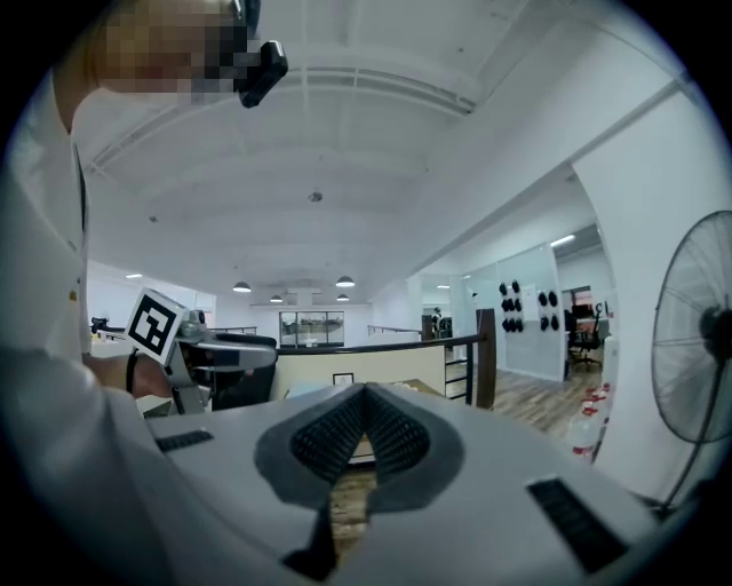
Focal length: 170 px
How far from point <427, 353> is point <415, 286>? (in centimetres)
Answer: About 303.3cm
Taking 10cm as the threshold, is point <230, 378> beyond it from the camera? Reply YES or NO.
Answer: YES
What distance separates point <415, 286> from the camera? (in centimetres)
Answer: About 422.7cm
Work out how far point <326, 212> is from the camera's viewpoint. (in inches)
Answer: About 136.0in
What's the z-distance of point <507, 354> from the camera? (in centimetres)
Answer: About 304.1cm
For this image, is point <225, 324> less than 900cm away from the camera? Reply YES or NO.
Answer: YES
